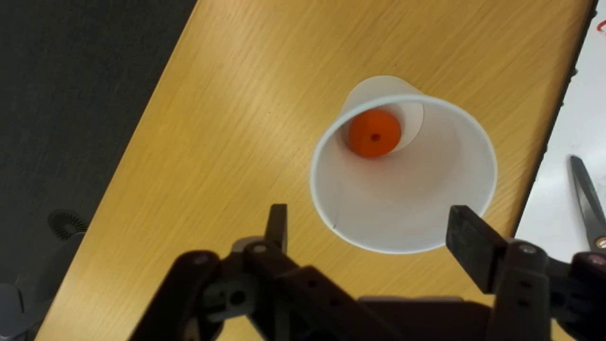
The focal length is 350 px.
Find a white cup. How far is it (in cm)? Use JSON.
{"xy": [384, 197], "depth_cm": 22.0}
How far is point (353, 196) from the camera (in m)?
0.213
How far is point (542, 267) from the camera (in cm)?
10.8
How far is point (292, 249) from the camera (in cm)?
33.8
